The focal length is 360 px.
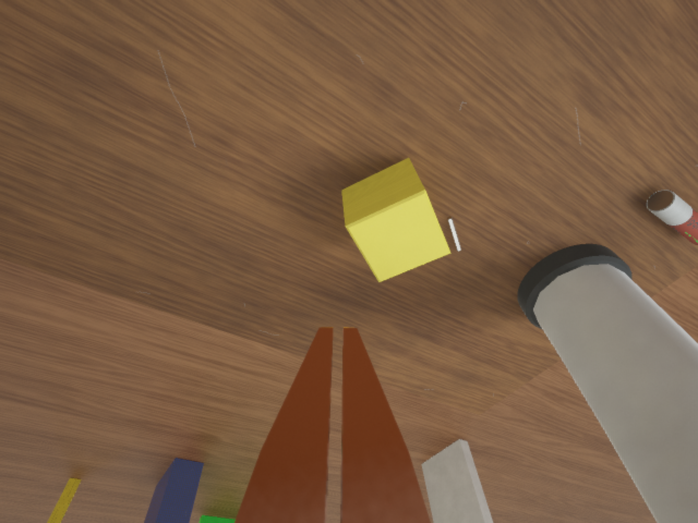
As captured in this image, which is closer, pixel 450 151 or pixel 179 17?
pixel 179 17

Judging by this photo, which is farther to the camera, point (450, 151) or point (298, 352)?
point (298, 352)

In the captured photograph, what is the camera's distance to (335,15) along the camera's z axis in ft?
0.644

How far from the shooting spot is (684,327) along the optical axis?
134.7 centimetres

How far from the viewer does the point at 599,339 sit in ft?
0.811

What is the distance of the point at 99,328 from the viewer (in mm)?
1168

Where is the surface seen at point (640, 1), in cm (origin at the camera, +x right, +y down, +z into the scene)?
(16.3, -14.5, 20.1)

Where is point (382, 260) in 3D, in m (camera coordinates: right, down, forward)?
(0.022, 0.000, 0.236)

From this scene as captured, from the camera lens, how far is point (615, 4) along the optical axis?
0.660 ft

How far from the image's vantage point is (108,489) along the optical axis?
1880 mm

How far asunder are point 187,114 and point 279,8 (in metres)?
0.083

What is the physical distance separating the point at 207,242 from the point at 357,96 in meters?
0.155

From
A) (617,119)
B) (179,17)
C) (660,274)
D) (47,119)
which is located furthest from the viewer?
(660,274)

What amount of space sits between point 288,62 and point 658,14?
0.213 metres

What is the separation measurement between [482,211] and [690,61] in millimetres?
148

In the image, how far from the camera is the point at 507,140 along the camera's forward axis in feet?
0.802

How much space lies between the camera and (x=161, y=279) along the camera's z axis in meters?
0.299
